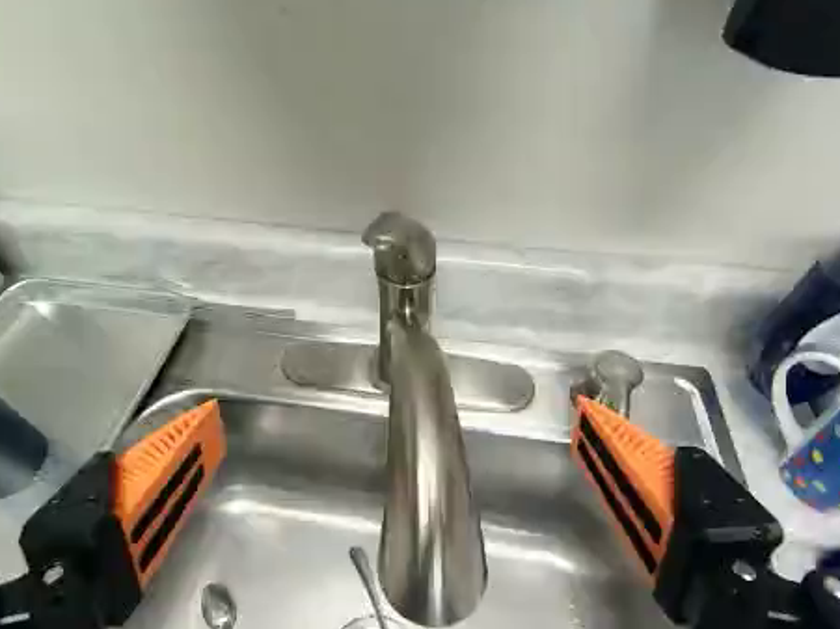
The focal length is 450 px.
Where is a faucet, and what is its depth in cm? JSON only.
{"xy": [433, 564], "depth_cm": 19.0}
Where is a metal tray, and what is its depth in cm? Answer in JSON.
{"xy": [71, 350], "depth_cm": 49.9}
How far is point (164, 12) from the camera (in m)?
0.331
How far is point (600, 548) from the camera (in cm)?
49.9
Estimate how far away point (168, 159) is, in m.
0.436
